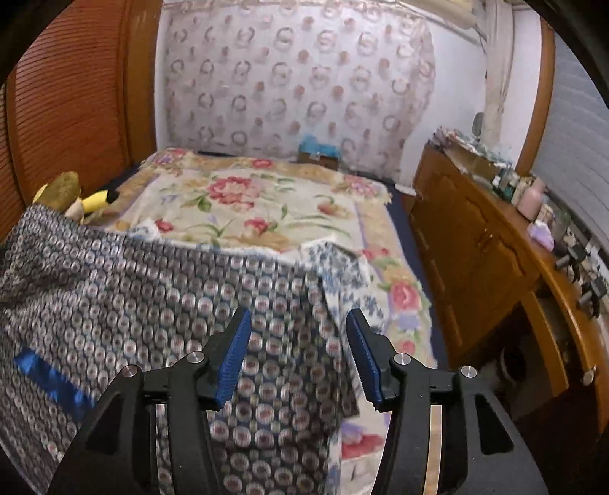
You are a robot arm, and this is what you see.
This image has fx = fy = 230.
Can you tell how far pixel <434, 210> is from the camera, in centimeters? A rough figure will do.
It's about 146 cm away.
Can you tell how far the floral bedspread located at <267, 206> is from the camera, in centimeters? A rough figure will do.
It's about 94 cm away.
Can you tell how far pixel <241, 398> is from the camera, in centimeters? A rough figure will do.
It's about 17 cm away.
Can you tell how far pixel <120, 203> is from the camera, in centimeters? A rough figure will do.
It's about 76 cm away.
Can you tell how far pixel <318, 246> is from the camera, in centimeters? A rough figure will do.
It's about 73 cm away.
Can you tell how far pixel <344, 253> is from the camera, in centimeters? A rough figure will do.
It's about 73 cm away.
